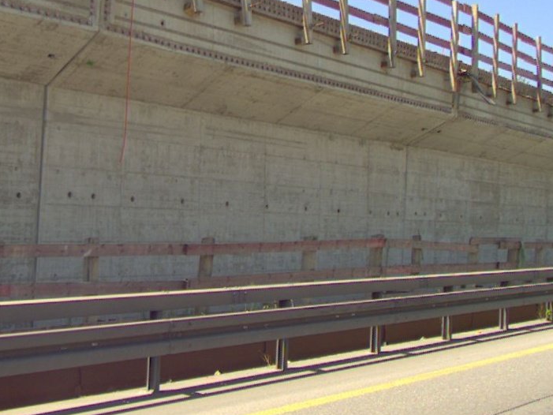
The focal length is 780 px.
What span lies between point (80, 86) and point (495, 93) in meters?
11.4

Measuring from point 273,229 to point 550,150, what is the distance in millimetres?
11728

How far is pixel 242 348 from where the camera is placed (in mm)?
9467

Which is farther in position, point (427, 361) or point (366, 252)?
point (366, 252)

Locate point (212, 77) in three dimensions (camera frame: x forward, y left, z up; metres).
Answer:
(12.05, 0.99, 1.90)

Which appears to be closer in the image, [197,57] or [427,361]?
[427,361]

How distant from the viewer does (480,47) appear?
18008 mm

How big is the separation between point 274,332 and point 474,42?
1167 centimetres

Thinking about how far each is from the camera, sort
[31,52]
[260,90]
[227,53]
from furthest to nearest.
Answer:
[260,90] → [227,53] → [31,52]

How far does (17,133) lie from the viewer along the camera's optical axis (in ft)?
32.3

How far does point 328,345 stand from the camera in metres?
11.0

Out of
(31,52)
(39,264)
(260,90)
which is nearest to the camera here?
(31,52)

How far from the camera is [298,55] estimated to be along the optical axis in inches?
520

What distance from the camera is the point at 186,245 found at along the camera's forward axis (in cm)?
1038

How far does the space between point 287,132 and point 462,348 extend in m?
5.34

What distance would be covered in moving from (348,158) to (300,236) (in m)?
2.18

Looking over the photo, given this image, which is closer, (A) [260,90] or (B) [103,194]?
(B) [103,194]

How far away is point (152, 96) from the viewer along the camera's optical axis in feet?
38.7

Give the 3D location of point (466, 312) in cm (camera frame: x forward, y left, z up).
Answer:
(1416, -305, -169)

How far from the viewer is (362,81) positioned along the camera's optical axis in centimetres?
1484

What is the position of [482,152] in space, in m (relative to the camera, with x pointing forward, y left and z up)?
(21.31, -4.94, 1.30)

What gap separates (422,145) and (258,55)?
7.37 metres

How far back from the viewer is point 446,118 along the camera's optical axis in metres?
17.9
